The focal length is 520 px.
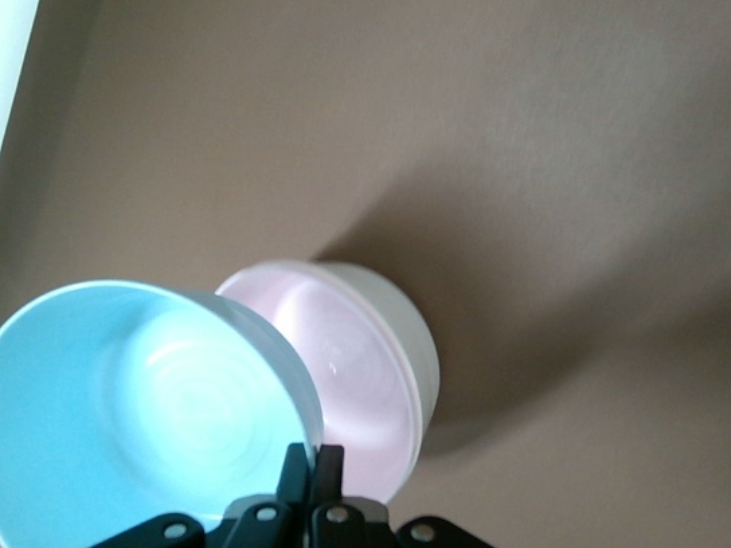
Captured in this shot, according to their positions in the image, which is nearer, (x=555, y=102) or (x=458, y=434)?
(x=555, y=102)

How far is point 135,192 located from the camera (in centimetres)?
34.3

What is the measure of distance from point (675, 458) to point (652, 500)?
0.022m

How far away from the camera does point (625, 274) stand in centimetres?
19.8

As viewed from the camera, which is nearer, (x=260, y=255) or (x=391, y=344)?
(x=391, y=344)

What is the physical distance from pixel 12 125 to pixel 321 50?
11.98 inches

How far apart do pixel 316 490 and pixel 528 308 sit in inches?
5.11

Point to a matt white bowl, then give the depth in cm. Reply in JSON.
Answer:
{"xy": [409, 332], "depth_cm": 22.1}

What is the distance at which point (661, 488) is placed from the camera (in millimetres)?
209

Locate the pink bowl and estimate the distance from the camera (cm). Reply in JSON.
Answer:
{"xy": [350, 366], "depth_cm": 25.3}

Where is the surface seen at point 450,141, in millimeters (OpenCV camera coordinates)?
(36, -56, 222)

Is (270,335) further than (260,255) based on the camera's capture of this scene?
No

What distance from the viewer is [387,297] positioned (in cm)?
23.3

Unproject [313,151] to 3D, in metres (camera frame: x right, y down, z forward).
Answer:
(-0.026, -0.061, 0.260)

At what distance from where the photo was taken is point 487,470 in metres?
0.250

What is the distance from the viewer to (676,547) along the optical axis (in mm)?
211

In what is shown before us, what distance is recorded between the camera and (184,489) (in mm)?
197

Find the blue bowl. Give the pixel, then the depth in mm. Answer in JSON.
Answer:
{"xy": [121, 421], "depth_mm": 195}

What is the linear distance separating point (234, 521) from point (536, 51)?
0.187m

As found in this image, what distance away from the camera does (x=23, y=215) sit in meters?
0.426
